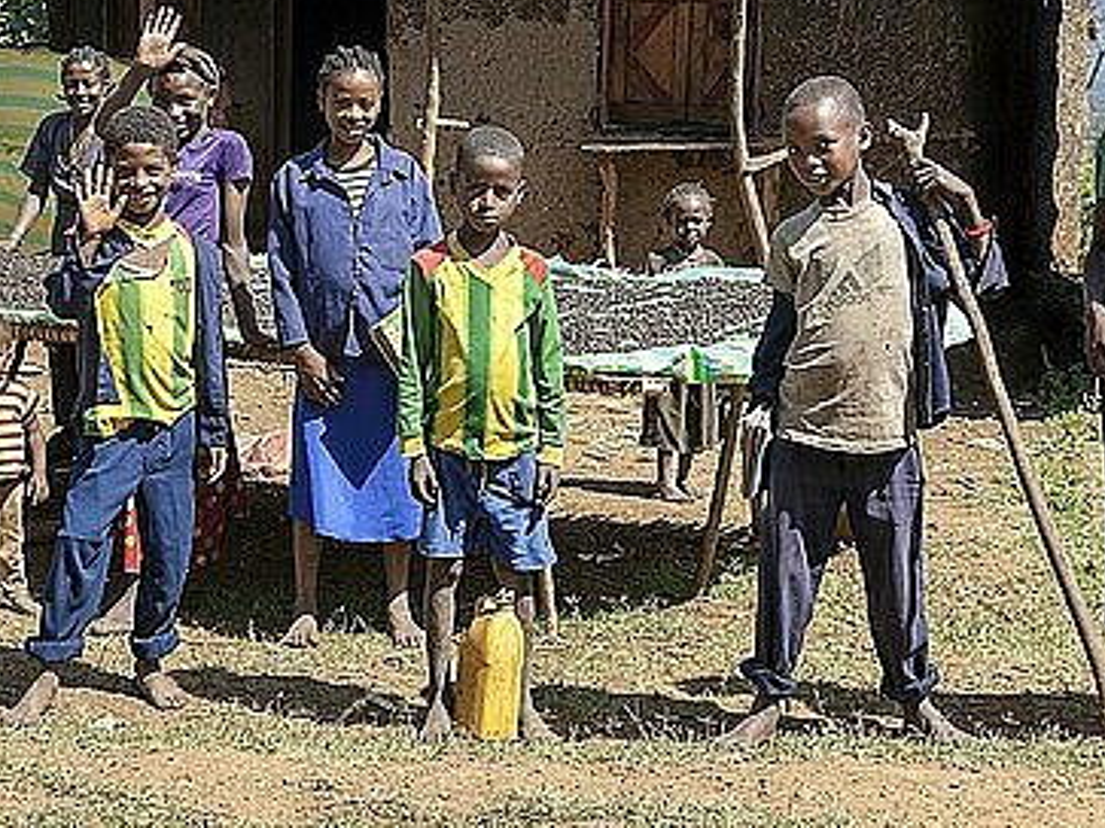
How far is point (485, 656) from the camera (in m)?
5.723
